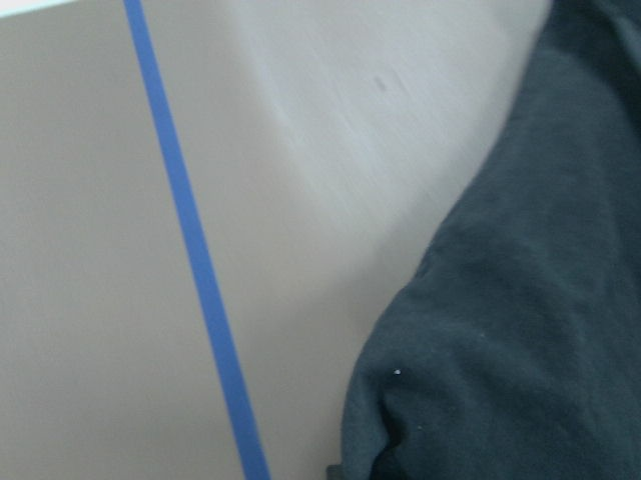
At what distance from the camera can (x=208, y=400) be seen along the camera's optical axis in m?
0.201

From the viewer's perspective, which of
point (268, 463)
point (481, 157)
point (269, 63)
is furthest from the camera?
point (269, 63)

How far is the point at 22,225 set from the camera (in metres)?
0.229

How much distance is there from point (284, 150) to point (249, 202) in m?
0.035

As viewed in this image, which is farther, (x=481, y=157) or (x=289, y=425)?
(x=481, y=157)

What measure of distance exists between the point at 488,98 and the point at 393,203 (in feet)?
0.286

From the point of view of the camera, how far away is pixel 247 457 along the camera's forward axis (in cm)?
19.2

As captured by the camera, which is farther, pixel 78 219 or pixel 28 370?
pixel 78 219

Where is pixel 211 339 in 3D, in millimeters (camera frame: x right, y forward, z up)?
(-49, 210, -44)

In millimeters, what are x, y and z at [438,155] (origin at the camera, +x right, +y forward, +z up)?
(62, 247, 46)

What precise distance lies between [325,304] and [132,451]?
0.102 metres

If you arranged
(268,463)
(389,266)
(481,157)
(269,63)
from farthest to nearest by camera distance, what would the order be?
(269,63)
(481,157)
(389,266)
(268,463)

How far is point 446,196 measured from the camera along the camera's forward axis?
0.238 metres

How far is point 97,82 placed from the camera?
26.0cm

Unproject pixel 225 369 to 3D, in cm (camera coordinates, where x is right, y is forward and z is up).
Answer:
(-4.2, 20.5, -5.6)

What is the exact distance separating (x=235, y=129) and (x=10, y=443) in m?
0.177

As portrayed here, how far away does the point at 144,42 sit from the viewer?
270 millimetres

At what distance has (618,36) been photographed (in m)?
0.272

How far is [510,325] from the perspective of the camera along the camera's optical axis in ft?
0.635

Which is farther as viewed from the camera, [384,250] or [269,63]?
[269,63]

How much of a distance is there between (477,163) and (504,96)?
4.8 centimetres

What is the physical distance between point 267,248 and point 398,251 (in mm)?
63

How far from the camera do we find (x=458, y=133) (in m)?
0.252
